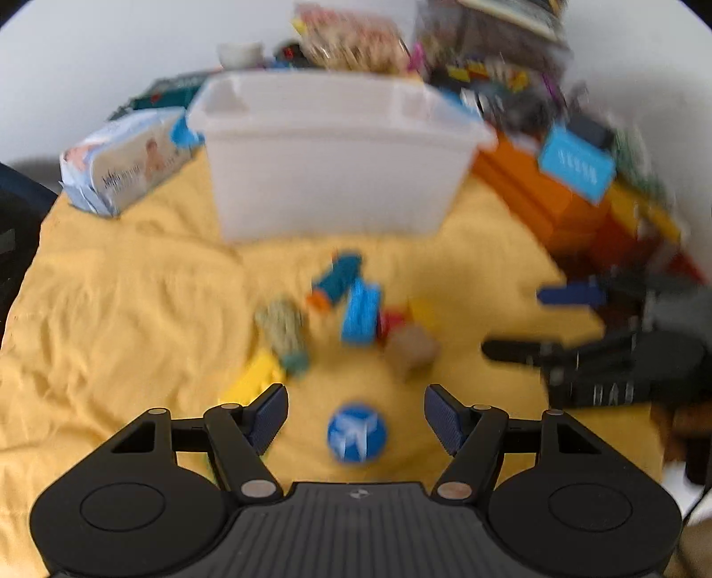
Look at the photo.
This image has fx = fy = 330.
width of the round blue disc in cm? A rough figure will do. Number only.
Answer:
4
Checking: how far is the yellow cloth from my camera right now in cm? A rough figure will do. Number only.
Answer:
23
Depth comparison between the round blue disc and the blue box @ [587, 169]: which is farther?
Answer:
blue box
